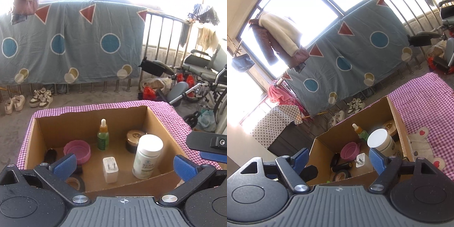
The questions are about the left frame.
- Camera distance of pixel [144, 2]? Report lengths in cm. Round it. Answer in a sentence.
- From where the picture was taken, pixel [144, 2] is about 128 centimetres away.
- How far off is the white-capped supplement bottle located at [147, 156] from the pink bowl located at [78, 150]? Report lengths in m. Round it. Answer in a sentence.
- The segment joining the pink bowl located at [78, 150] and the white-capped supplement bottle located at [147, 156] has a length of 0.18 metres.
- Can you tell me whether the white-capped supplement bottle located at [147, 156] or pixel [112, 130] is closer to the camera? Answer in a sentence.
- Of the white-capped supplement bottle located at [147, 156] and pixel [112, 130], the shallower in depth is the white-capped supplement bottle located at [147, 156].
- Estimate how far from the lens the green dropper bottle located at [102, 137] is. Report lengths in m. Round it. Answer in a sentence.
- From the viewpoint of this photo, the green dropper bottle located at [102, 137] is 0.37 metres away.
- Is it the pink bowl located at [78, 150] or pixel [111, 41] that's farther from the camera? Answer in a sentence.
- Of the pink bowl located at [78, 150] and pixel [111, 41], the more distant from the viewpoint is pixel [111, 41].
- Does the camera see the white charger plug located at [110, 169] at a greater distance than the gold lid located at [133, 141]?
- No
